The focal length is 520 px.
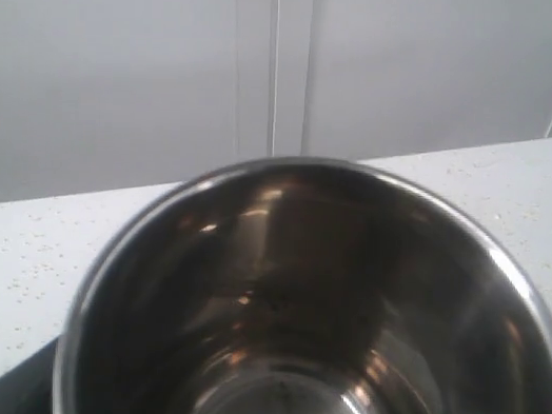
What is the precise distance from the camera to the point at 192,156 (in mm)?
931

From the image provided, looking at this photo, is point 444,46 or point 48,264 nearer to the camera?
point 48,264

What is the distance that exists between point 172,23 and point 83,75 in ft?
0.511

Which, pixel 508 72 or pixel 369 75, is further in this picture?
pixel 508 72

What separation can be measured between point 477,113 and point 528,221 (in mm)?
690

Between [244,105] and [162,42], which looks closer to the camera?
[162,42]

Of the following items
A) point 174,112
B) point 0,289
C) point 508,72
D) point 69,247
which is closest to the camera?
point 0,289

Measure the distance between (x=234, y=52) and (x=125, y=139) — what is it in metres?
0.234

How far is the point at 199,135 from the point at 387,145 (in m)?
0.377

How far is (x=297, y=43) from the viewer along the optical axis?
0.845m

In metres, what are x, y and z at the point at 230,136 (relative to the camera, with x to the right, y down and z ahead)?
(-0.082, -0.126, 0.925)

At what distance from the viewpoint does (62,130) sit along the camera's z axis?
32.86 inches

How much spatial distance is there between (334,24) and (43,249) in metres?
0.627

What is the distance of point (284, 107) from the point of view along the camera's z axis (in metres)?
0.917

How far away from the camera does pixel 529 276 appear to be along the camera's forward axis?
1.182ft

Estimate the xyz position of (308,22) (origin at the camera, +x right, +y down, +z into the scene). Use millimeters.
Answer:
(51, -295, 828)

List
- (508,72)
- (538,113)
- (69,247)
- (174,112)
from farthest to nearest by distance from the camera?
(538,113)
(508,72)
(174,112)
(69,247)

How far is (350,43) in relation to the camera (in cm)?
87.0

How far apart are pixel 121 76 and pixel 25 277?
1.725 ft

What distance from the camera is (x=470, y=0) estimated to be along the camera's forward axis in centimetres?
87.3

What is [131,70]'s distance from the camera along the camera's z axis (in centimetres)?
80.3

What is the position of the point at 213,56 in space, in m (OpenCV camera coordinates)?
(-0.100, -0.240, 0.824)

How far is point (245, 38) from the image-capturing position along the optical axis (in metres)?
0.818
